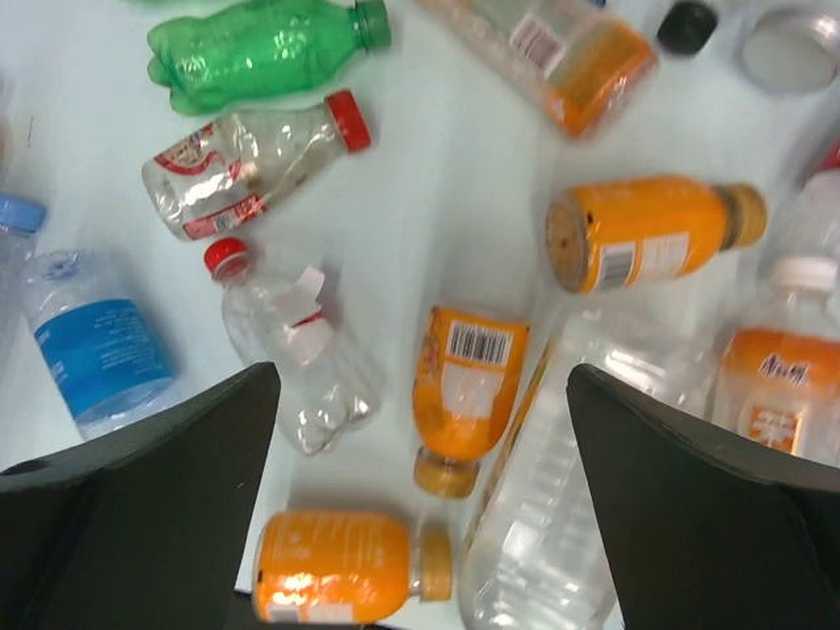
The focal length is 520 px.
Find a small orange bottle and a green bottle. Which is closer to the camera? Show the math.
Small orange bottle: at (331, 567), depth ≈ 29.7 cm
Green bottle: at (260, 49), depth ≈ 33.3 cm
Compare the depths: 29.7 < 33.3
Closer to the camera: small orange bottle
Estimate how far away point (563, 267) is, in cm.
30.5
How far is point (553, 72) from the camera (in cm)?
29.4
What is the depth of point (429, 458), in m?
0.316
